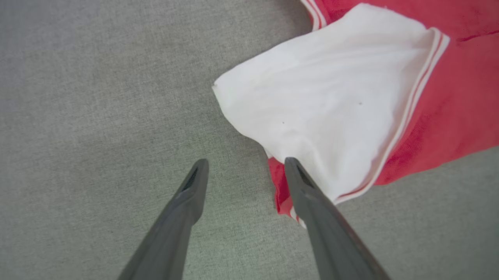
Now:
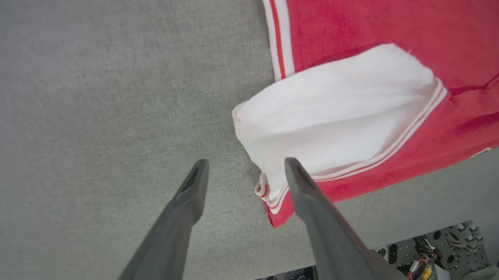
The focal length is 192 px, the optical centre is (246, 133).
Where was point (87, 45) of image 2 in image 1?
[132, 137]
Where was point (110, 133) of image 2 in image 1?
[150, 220]
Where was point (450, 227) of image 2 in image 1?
out of view
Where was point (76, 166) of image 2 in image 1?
[115, 253]
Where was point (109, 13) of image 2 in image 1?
[154, 108]
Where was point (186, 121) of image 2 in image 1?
[224, 205]
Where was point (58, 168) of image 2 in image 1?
[98, 255]
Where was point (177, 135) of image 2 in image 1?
[215, 219]
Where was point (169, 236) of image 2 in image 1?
on the gripper
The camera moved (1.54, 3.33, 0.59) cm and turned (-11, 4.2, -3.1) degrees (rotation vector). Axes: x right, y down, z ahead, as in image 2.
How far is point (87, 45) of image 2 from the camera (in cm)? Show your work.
In image 1: (132, 137)
Lens distortion: too large to triangulate
Estimated depth ≈ 13.1 cm
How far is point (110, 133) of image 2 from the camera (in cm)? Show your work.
In image 1: (150, 220)
Lens distortion: small
Without the rotation = (150, 220) rotated by (11, -4.2, 3.1) degrees = (135, 176)
Parallax in y = 176 − 133 = 43 px
Pixels from centre = 176 − 133 = 43 px
Depth = (focal length × move down − pixels from centre × move ahead) / parallax = (192 × 3.33 − 43 × 0.59) / 43 = (639.36 − 25.37) / 43 = 613.99 / 43 = 14.3 cm
